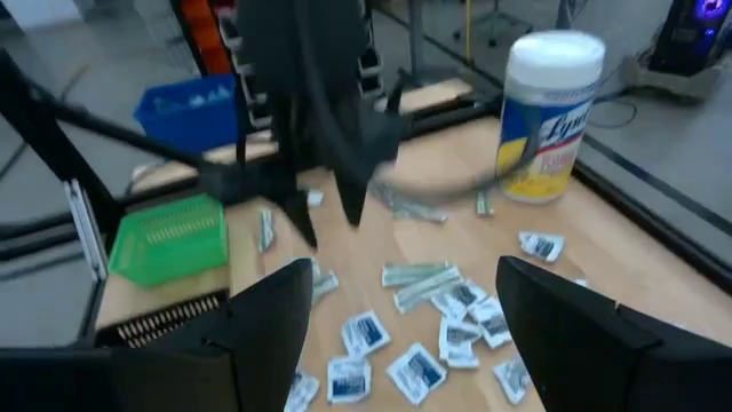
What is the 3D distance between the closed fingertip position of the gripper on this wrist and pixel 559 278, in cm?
4.1

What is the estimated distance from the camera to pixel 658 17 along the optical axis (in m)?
2.96

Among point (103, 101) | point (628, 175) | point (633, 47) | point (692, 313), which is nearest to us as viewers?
point (692, 313)

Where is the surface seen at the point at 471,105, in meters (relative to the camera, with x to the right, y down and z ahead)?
(0.209, -0.206, 0.749)

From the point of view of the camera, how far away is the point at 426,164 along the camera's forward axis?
25.59 inches

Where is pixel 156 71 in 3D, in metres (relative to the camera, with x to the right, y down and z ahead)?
(-2.010, -1.295, 3.504)

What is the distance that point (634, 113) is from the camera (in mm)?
2074

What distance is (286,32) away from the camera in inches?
7.36

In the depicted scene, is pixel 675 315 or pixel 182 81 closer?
pixel 675 315

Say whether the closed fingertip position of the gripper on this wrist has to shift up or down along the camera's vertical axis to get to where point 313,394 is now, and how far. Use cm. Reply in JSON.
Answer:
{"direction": "down", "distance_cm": 17.3}

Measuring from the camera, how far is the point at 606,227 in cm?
49.3

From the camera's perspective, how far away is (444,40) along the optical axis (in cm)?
320.8

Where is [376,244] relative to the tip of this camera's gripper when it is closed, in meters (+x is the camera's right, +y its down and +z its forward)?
(0.002, 0.032, 0.417)

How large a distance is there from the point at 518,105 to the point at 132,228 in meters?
0.57

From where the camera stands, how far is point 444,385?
0.37m

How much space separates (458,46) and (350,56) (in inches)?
127.16

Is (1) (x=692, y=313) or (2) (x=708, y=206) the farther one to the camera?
(2) (x=708, y=206)

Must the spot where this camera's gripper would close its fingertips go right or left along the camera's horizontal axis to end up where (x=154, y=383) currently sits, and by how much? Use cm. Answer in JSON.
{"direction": "left", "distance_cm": 3.4}

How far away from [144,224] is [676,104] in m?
2.65

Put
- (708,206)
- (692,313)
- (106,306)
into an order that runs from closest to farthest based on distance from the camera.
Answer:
(692,313), (106,306), (708,206)

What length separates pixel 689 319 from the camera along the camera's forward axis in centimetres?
38.8

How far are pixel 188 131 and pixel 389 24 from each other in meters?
2.46

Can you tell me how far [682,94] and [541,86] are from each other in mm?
2238

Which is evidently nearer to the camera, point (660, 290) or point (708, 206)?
point (660, 290)

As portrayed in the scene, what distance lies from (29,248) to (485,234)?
71.7 centimetres

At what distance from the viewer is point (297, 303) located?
0.297 ft

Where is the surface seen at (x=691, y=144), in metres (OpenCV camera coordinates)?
(1.595, -0.313, 1.821)
